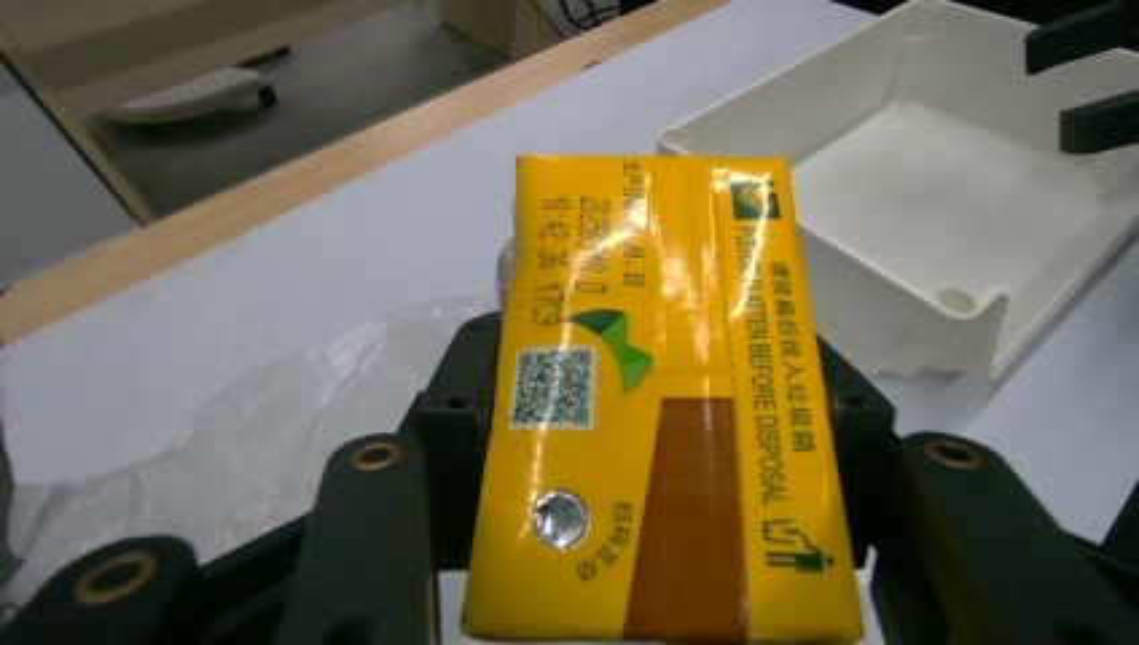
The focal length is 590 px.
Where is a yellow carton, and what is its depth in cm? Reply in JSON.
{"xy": [662, 530], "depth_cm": 6.7}
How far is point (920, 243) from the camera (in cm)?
38.2
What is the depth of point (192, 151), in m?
1.600
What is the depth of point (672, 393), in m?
0.074
